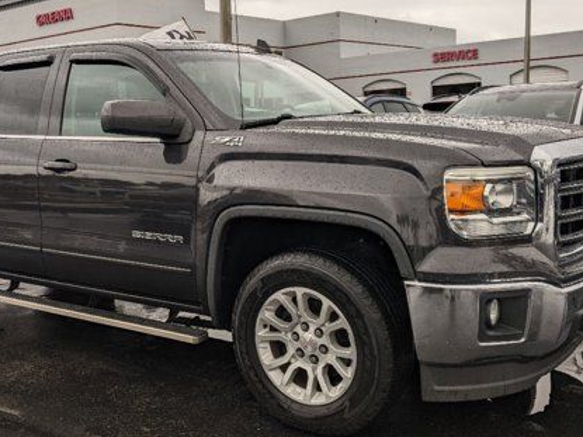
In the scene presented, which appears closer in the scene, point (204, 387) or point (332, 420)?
point (332, 420)

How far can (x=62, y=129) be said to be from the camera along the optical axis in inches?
174

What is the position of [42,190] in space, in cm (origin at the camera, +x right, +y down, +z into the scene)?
(-149, -17, 439)

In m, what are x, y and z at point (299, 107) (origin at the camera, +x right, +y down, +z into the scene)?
(0.05, -0.66, 4.41)

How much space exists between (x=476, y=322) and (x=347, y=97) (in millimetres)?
2196

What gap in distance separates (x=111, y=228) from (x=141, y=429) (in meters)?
1.10

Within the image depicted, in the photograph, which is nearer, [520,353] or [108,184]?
[520,353]

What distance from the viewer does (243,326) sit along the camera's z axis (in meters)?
3.70

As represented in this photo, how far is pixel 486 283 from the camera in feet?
10.4

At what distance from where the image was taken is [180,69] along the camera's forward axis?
4.10m

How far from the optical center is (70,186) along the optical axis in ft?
13.9

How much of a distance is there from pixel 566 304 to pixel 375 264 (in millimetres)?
840

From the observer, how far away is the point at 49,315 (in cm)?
587

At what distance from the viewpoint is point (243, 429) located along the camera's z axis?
146 inches

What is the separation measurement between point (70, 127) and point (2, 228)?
0.83m

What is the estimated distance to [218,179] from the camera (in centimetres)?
370

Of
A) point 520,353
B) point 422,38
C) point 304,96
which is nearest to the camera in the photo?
point 520,353

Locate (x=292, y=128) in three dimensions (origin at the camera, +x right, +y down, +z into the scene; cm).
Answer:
(1, -44, 369)

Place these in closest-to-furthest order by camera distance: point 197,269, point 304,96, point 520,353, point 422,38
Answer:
1. point 520,353
2. point 197,269
3. point 304,96
4. point 422,38

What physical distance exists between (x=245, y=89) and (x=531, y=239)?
184cm

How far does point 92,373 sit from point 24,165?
4.38 ft

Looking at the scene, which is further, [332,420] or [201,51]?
[201,51]

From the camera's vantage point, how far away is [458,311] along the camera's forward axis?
3181 millimetres
